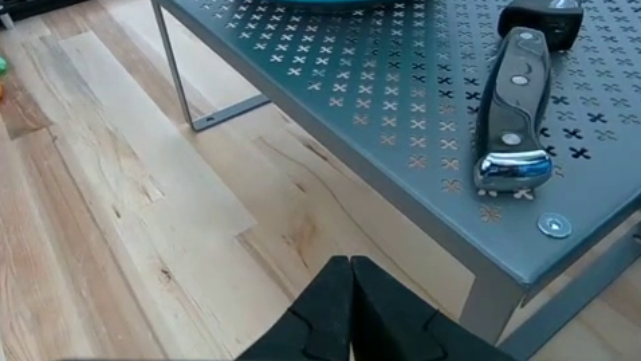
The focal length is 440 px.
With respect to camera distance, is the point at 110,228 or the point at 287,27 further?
the point at 110,228

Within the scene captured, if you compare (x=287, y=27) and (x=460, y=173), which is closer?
(x=460, y=173)

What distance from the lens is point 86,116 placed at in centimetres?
42.5

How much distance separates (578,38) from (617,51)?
0.061 feet

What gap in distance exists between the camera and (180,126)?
40.7cm

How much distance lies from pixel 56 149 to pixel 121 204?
0.360 ft

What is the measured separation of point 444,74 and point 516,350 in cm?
15.9

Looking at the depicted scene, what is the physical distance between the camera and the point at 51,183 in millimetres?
355

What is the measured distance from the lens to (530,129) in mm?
146

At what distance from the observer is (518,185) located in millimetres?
139

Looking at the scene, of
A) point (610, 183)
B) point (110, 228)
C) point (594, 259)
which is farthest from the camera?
point (110, 228)

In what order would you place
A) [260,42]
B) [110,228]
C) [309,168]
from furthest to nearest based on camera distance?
[309,168] → [110,228] → [260,42]

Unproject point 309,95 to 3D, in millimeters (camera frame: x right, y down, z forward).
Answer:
(-5, -36, 190)

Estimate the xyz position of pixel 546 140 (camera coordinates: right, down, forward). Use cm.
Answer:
(8.2, -1.5, 16.0)

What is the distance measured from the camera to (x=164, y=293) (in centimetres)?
27.6

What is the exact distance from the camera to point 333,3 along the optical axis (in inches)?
9.32

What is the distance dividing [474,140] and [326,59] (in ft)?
0.279

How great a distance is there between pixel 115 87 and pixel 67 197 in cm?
16.4

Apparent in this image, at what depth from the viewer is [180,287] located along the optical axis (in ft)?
0.914

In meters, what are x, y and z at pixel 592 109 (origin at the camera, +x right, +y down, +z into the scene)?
(0.106, -0.028, 0.172)

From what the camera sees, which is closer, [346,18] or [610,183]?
[610,183]

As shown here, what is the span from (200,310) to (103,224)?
114 millimetres

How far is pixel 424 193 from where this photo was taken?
0.475 ft
